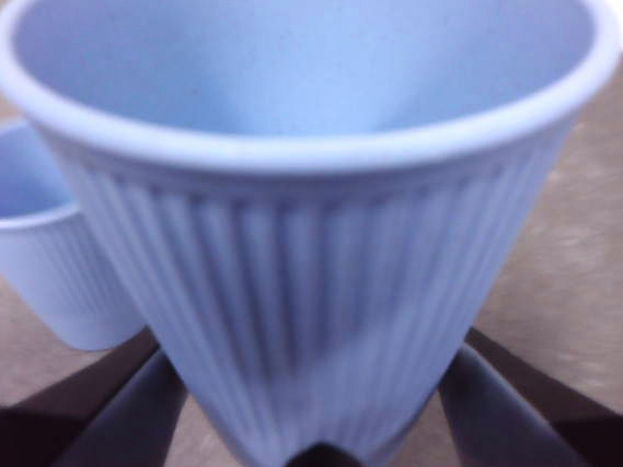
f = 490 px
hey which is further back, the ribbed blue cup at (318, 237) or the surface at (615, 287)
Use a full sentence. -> Measured from the camera, the farther of the ribbed blue cup at (318, 237) and the surface at (615, 287) is the surface at (615, 287).
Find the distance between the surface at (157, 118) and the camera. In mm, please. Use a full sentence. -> The surface at (157, 118) appears at a camera distance of 93 millimetres.
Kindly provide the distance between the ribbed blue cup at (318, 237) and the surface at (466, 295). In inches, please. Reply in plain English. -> Straight-line distance, the ribbed blue cup at (318, 237) to the surface at (466, 295): 1.0 inches.
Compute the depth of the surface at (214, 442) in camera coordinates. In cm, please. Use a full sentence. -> The distance from the camera to the surface at (214, 442) is 23.8 centimetres.
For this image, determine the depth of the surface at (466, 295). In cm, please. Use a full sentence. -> The camera is separated from the surface at (466, 295) by 6.4 centimetres.
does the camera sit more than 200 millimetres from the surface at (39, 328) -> yes
